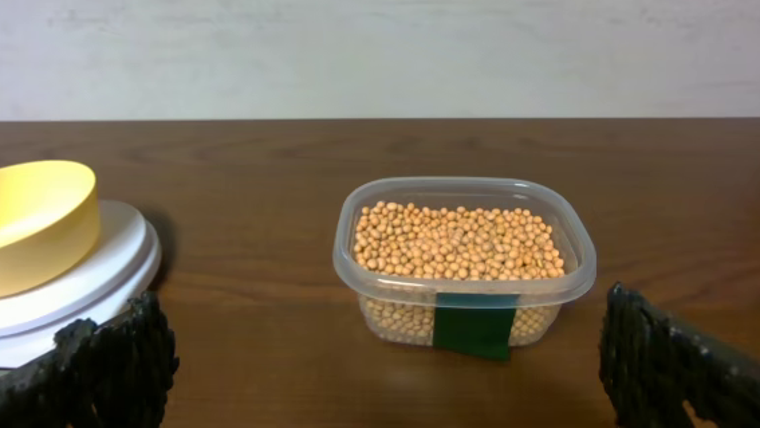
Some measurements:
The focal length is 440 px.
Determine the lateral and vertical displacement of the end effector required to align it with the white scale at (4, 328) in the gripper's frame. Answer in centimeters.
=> left: 22.9 centimeters, then down: 11.9 centimeters
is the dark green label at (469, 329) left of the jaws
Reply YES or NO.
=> NO
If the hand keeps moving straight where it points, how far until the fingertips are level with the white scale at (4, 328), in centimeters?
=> 13.0 centimeters
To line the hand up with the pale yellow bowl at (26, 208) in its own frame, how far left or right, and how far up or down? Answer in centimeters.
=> left: 27.4 centimeters, then down: 8.5 centimeters
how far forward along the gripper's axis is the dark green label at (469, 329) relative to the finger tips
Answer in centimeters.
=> 13.6 centimeters
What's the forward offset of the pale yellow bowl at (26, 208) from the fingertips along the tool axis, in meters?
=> 0.222 meters
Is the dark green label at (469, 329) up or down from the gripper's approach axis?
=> down
